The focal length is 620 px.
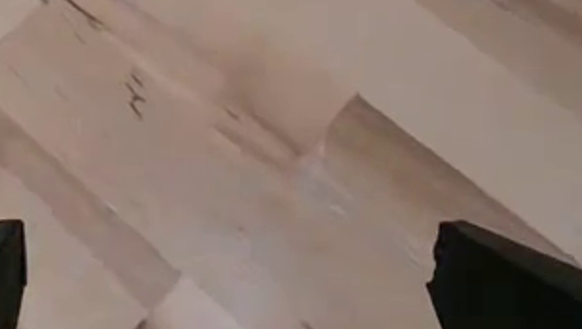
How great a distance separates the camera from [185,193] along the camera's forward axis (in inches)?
7.86

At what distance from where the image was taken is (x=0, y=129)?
19.2cm

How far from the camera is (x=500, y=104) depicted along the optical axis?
236 millimetres

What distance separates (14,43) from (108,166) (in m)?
0.057

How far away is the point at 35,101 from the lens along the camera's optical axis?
0.649ft

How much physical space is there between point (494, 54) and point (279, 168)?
93 mm

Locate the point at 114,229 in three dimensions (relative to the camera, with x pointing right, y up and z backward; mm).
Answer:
(-55, -21, -190)

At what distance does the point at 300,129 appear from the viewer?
216mm

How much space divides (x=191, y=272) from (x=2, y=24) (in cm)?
10.9

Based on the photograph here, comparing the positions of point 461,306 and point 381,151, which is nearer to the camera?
point 461,306

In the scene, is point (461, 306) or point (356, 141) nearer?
point (461, 306)

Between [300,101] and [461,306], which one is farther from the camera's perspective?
[300,101]

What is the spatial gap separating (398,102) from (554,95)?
5.7cm

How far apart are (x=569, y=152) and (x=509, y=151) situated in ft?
0.069

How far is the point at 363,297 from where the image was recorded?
0.663 ft

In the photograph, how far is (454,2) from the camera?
24.6 cm

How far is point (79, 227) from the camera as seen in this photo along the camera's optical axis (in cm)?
18.8

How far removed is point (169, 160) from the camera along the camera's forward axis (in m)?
0.202

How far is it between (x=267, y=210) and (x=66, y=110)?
0.074m

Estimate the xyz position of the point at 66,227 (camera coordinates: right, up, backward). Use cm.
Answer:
(-7.0, -2.0, -18.7)

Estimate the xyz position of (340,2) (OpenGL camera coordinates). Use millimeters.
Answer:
(17, 60, -236)
